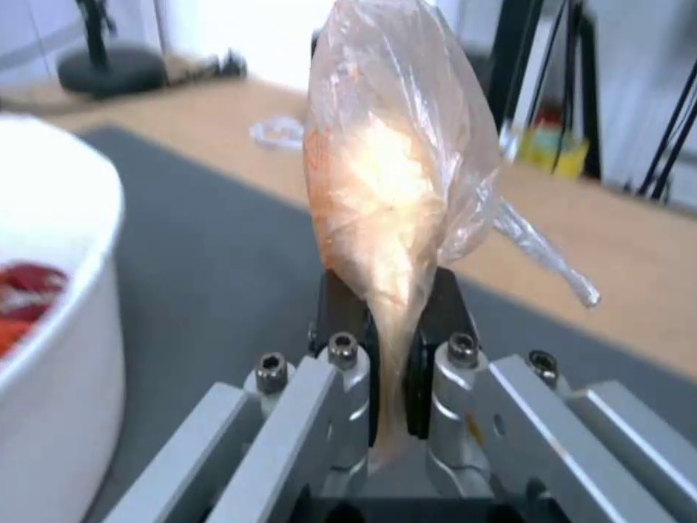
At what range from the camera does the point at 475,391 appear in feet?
0.275

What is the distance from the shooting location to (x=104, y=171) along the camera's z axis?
0.196 m

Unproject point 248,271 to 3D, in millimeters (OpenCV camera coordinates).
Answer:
(-82, 6, 296)

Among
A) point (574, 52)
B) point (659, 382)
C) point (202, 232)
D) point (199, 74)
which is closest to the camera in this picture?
point (659, 382)

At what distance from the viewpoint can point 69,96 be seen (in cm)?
51.0

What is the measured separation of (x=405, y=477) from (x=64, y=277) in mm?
230

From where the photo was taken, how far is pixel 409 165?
0.375ft

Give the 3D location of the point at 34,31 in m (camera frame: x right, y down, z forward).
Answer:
(-0.695, -0.382, 0.788)

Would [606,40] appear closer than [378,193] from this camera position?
No

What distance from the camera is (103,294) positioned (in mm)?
165

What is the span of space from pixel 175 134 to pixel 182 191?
12.5 centimetres

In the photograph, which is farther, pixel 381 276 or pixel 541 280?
pixel 541 280

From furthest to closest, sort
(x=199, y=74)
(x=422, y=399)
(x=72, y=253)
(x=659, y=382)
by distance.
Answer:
(x=199, y=74) → (x=659, y=382) → (x=72, y=253) → (x=422, y=399)

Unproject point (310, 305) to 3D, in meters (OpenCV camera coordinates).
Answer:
(-0.029, 0.025, 0.278)

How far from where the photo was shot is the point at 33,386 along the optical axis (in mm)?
126

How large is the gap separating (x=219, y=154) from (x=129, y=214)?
128 millimetres

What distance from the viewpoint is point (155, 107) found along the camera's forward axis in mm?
512

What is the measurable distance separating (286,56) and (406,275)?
0.569m

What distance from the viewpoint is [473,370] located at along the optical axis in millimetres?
89

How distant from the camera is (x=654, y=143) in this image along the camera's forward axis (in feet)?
6.988

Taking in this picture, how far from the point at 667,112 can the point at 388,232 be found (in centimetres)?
275.2

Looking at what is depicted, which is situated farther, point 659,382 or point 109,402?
point 659,382

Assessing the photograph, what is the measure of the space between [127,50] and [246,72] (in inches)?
7.48
